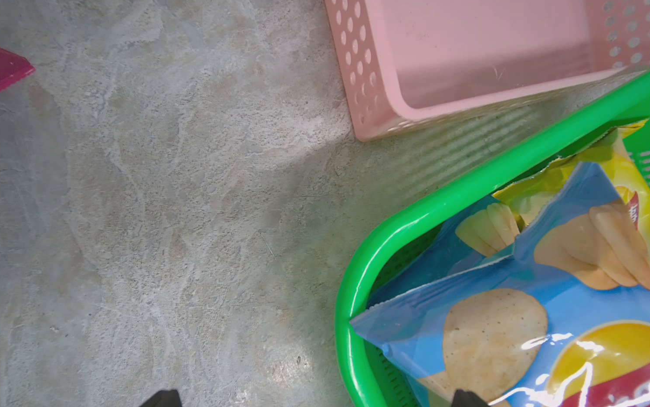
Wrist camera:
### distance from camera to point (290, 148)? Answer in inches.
9.7 in

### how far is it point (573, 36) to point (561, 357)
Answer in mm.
354 mm

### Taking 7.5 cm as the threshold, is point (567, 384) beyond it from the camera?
yes

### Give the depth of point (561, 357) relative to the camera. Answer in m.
0.133 m

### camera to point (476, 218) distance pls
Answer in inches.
8.4 in

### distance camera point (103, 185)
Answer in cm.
20.6 cm

